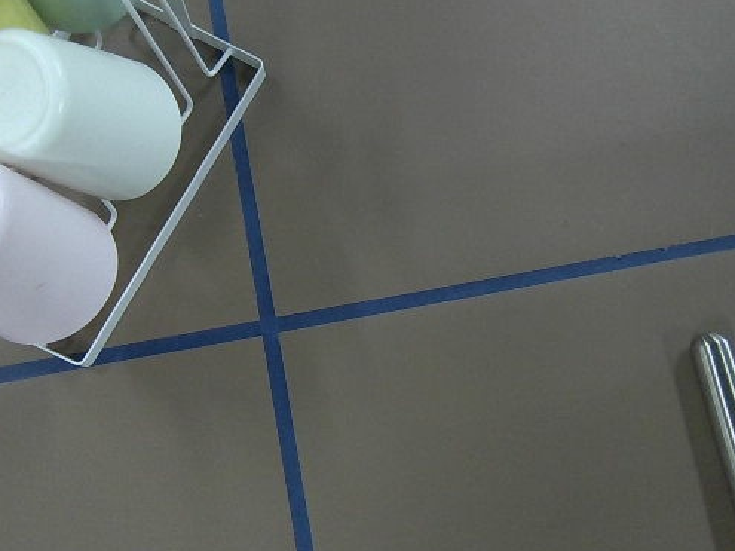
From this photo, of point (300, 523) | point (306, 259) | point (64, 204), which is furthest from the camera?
point (306, 259)

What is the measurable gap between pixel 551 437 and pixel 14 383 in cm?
33.2

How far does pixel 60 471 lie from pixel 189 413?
0.08m

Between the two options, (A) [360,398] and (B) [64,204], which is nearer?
(B) [64,204]

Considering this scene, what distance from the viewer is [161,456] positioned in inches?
16.49

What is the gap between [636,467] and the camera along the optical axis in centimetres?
42.6

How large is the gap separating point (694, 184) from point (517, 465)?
8.99 inches

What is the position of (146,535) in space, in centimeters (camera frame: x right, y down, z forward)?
(-13.0, 15.3, 40.9)

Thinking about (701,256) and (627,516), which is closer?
(627,516)

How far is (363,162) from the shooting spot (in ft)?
1.53

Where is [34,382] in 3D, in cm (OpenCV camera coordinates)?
(-20.2, 6.5, 42.6)

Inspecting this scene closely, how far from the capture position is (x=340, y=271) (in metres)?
0.45

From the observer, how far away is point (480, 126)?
47.4cm

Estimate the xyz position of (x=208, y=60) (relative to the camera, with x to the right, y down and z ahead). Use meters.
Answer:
(-0.108, -0.146, 0.476)

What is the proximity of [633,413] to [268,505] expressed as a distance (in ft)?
0.77

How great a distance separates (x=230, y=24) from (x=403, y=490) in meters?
0.33

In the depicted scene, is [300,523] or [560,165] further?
[560,165]

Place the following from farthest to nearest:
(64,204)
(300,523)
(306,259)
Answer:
(306,259)
(300,523)
(64,204)

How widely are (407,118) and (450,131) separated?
0.03 metres

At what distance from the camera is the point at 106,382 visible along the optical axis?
0.43m

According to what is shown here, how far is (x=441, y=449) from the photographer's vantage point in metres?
0.42

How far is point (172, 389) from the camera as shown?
0.43 metres

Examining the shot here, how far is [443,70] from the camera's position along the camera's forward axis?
482 mm
